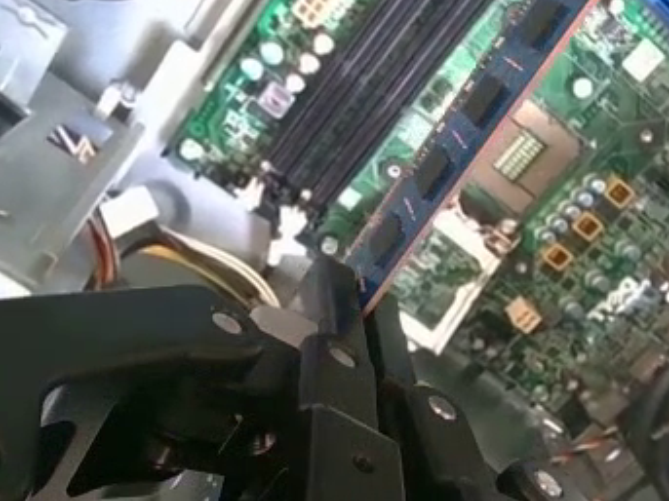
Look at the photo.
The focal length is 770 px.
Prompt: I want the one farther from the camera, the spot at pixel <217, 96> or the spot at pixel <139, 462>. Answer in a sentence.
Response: The spot at pixel <217, 96> is farther.

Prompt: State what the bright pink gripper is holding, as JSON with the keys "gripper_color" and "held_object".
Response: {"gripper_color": "black, not bright pink", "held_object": "blue memory module"}

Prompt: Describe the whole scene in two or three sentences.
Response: A black gripper reaches into an open computer, with a blue memory module at its jaws. Behind it is a green motherboard with dark memory slots and many small components. Colored wires and grey metal casing are visible on the left.

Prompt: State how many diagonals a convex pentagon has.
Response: A convex pentagon has five diagonals.

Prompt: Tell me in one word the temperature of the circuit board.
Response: Unknown

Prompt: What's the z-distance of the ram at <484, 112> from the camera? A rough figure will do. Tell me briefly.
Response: Approximately 15 centimetres.

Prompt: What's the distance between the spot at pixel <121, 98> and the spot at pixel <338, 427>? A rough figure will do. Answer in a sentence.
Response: They're about 25 centimetres apart.

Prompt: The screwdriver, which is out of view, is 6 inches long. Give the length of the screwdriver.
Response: 6 inches

